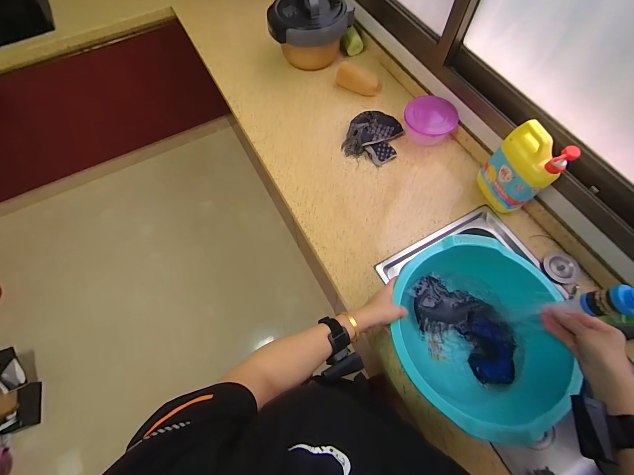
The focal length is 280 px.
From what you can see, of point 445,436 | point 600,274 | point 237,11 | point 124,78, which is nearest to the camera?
point 445,436

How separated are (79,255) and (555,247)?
7.334 feet

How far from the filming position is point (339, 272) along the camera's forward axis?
74.4 cm

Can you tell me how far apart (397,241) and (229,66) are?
94.6 cm

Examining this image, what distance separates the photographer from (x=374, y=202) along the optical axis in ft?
2.736

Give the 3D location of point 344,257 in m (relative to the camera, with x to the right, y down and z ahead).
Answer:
(0.074, 0.054, 0.763)

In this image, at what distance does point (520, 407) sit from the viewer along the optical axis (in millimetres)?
577

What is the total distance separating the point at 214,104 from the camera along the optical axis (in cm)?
185.4

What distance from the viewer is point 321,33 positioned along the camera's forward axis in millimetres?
991

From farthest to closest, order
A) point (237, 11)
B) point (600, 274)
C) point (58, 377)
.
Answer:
point (58, 377), point (237, 11), point (600, 274)

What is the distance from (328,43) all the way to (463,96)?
0.519 meters

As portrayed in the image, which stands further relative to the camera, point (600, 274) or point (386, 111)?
point (386, 111)

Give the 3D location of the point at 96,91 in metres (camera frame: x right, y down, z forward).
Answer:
(-1.222, -0.807, 1.561)

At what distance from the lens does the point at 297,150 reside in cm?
92.0

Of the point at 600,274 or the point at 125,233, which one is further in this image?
the point at 125,233

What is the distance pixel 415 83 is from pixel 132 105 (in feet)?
5.384

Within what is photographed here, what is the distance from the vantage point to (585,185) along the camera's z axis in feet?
2.293

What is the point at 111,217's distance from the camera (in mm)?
1753

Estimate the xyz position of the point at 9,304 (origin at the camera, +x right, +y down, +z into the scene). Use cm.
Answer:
(-166.6, 36.1, 152.9)

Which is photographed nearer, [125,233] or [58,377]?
[58,377]

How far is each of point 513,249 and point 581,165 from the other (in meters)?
0.249

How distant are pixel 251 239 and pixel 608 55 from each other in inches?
65.09

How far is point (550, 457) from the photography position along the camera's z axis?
721 mm
